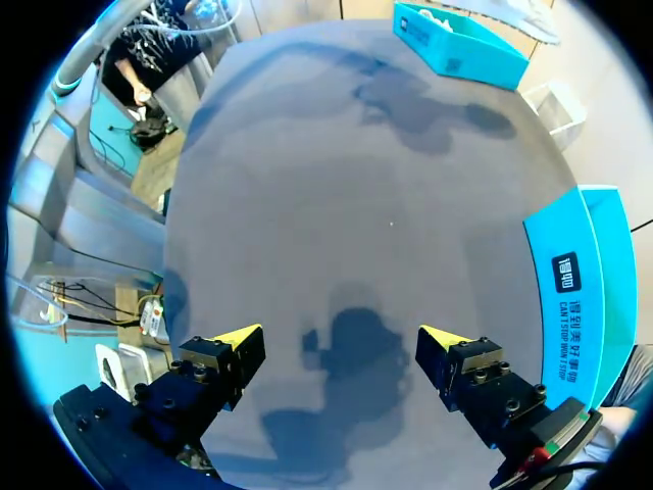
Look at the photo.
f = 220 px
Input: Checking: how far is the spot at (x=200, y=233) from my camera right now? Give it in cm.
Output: Approximately 30.4 cm.
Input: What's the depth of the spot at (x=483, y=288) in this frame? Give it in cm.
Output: Approximately 25.5 cm.
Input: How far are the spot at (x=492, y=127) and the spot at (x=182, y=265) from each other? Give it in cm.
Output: Approximately 66.3 cm.
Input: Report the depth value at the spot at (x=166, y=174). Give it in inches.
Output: Approximately 52.1 in.
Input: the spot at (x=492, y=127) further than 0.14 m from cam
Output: Yes.
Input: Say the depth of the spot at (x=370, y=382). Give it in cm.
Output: Approximately 24.1 cm.
